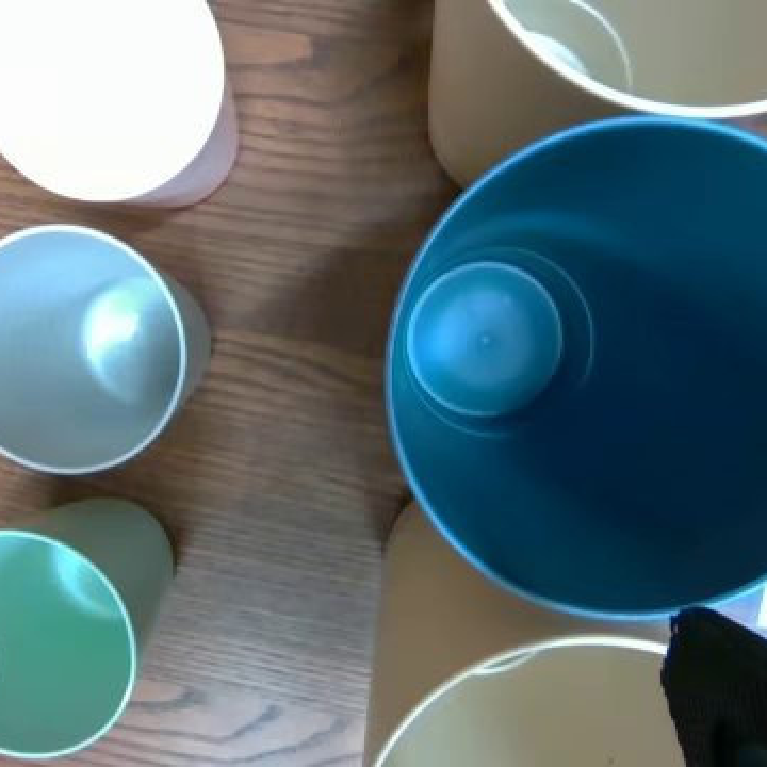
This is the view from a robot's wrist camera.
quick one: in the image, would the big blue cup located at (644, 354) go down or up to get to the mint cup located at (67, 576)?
down

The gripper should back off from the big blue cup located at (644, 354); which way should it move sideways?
left

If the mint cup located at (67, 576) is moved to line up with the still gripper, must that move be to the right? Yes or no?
Yes.

